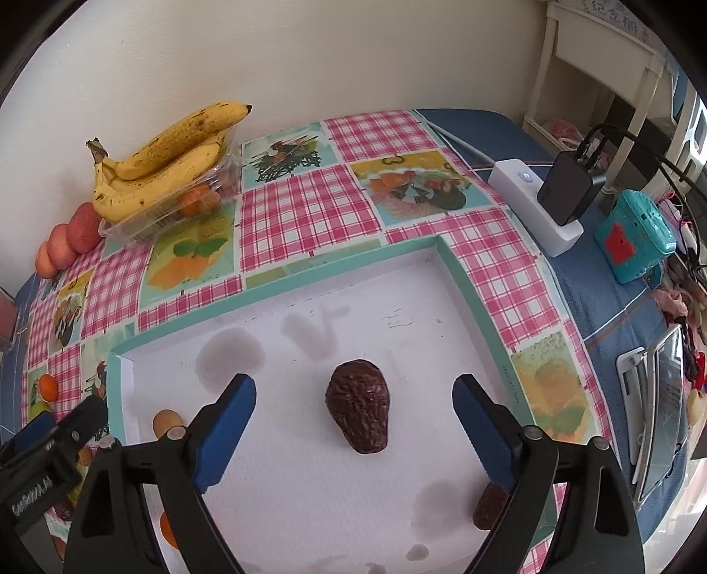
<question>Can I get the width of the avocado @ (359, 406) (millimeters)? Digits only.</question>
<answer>34</answer>
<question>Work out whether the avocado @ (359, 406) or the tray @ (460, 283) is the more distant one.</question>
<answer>tray</answer>
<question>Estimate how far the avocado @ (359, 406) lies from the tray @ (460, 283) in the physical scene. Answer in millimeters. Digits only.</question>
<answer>104</answer>
